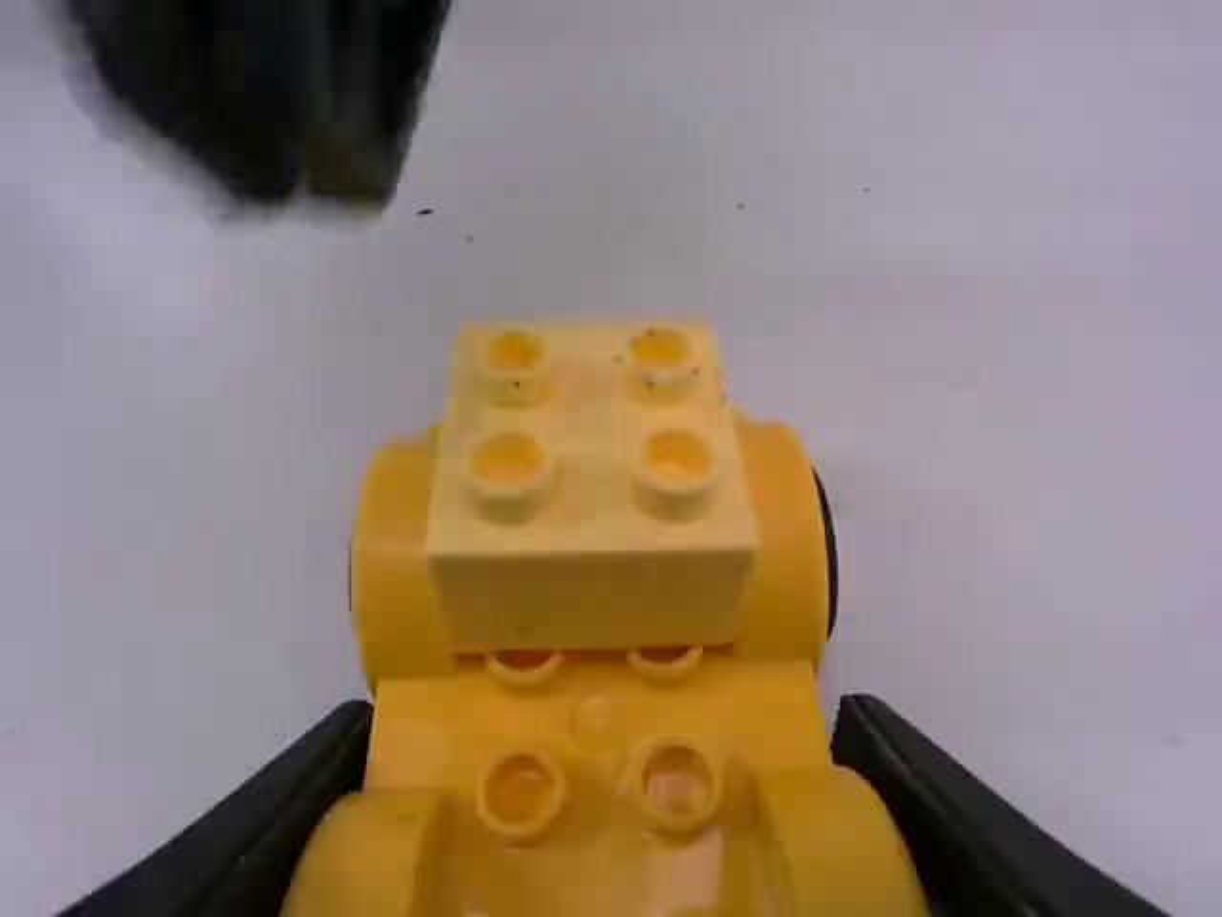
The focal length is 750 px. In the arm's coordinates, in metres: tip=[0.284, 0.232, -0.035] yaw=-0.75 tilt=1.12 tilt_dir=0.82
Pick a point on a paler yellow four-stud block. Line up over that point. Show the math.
Paler yellow four-stud block: pixel (589, 518)
Where the gripper would land: (618, 742)
Offset right in the picture ~ -0.002 m
Offset up in the picture ~ 0.011 m
Picture right, in the arm's axes = (cos(yaw), sin(yaw)) = (cos(-0.75), sin(-0.75)) = (0.732, -0.682)
Picture up, in the arm's axes = (-sin(yaw), cos(yaw)) = (0.682, 0.732)
Move = offset right * picture right + offset up * picture up = -0.002 * (0.732, -0.682) + 0.011 * (0.682, 0.732) = (0.006, 0.009) m
New position = tip + move = (0.284, 0.232) + (0.006, 0.009) = (0.290, 0.241) m
Distance to move = sqrt(0.006**2 + 0.009**2) = 0.011 m
Lined up before the move (within 0.02 m)? 0.011 < 0.02, so yes
